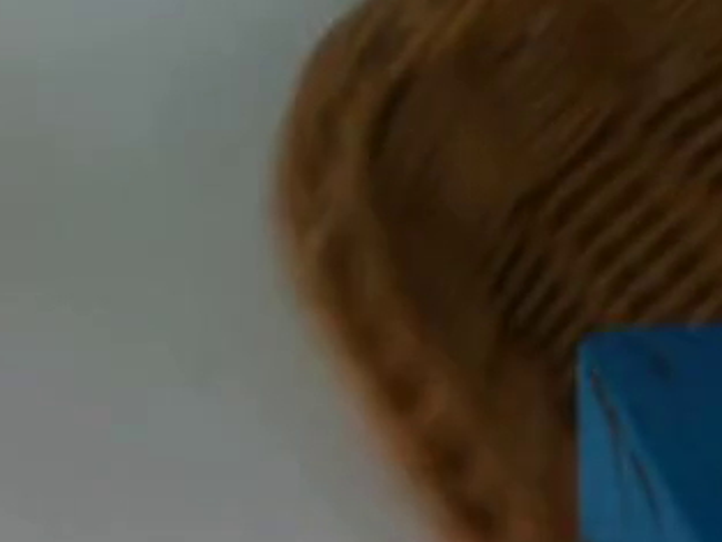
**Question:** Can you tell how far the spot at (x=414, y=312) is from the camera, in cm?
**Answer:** roughly 23.0 centimeters

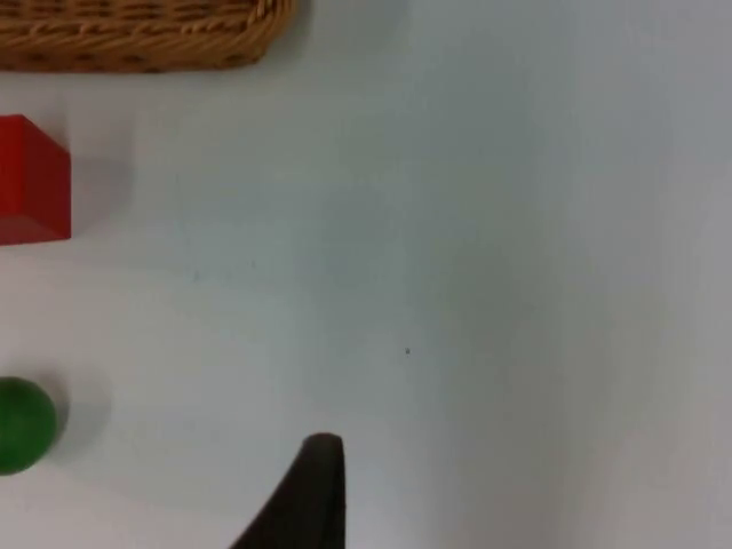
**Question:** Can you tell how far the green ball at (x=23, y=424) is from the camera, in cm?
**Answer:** roughly 31.6 centimeters

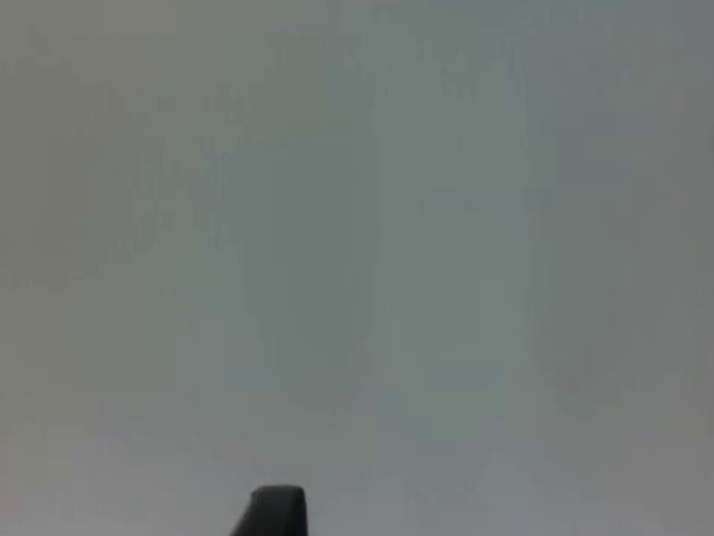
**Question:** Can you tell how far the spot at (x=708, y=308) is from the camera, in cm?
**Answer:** roughly 34.8 centimeters

